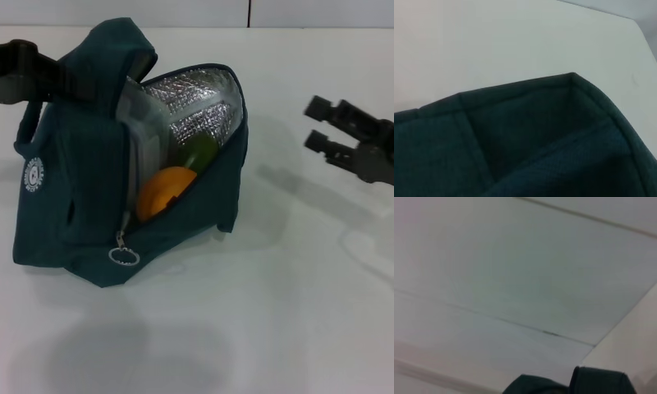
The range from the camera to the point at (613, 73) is 0.747 m.
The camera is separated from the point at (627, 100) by 0.744 m.
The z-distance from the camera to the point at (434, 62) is 0.453 m.
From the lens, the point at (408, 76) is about 0.421 m away.
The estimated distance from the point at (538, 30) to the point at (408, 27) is 0.222 m.
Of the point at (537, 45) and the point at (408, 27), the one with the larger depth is the point at (537, 45).
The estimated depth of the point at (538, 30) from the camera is 0.629 m.
